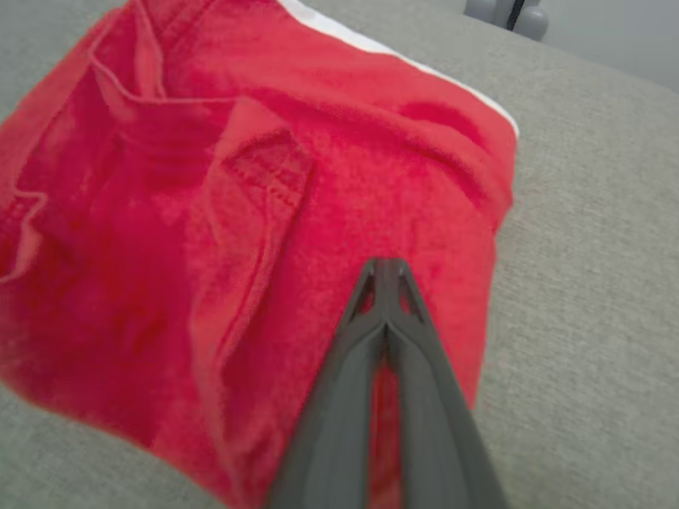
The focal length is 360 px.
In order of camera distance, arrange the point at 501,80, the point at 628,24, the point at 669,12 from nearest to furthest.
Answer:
the point at 501,80 < the point at 669,12 < the point at 628,24

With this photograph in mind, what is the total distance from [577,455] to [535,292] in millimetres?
56

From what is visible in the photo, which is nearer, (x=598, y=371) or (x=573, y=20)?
(x=598, y=371)

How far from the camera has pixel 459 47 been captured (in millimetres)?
203

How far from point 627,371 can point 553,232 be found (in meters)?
0.059

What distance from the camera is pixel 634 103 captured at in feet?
0.604

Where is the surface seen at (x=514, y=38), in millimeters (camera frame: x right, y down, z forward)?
(114, -143, 217)

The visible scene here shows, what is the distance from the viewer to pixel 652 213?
145mm

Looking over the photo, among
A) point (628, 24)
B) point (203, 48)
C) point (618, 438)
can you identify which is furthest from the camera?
point (628, 24)

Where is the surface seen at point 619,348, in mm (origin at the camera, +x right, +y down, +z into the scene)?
(103, 35, 119)

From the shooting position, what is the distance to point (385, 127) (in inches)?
4.64

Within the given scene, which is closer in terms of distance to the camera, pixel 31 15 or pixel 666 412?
pixel 666 412

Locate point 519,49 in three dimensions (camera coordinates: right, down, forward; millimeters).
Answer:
(113, -130, 209)

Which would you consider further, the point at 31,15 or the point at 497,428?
the point at 31,15

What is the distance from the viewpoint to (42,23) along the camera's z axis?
0.208 metres

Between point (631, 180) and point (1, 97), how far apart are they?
30.5cm

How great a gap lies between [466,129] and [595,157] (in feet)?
0.297

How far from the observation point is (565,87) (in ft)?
0.618

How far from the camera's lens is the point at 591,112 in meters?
0.178

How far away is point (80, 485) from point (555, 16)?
1.911 ft

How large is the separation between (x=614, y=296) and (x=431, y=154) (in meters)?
0.093

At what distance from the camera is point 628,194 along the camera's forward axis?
0.492ft

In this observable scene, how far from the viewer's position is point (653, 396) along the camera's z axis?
0.365ft
